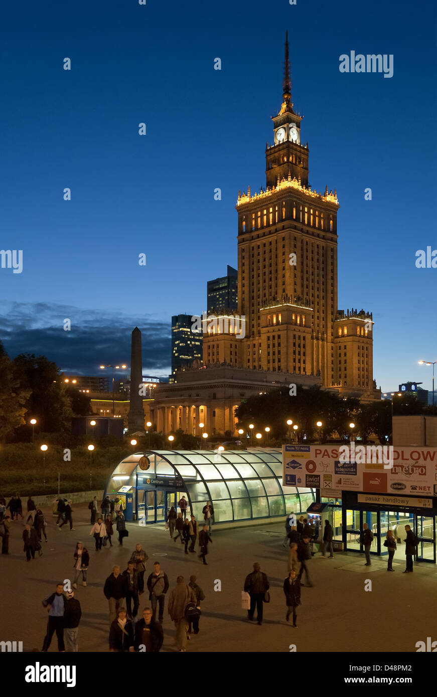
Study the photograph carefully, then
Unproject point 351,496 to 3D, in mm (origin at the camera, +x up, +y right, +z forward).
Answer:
(-6010, 5390, 24703)

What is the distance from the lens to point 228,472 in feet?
103

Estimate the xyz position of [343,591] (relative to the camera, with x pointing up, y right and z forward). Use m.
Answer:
(-7.39, 3.80, 18.48)

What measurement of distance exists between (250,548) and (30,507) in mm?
11885

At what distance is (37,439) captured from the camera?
2441 inches

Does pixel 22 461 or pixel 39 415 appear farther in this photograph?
pixel 39 415

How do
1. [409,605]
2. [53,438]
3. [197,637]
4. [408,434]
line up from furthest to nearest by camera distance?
[53,438] → [408,434] → [409,605] → [197,637]

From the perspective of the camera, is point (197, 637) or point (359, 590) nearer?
point (197, 637)

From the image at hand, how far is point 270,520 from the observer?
32.2 m

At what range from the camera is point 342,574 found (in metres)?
20.9

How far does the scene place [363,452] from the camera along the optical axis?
79.1 ft

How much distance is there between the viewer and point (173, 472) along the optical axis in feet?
102

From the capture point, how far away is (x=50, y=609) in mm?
12406

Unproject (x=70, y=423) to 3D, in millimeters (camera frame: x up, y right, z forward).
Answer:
(-8793, -17351, 71438)

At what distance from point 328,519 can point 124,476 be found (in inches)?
477

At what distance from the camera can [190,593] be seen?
1345 centimetres

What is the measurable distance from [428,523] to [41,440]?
4522cm

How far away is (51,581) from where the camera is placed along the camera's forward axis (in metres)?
19.9

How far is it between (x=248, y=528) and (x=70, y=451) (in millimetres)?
29267

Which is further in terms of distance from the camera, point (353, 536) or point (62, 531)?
point (62, 531)

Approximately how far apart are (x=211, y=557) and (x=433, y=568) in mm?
8136

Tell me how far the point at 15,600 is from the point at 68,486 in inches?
1046
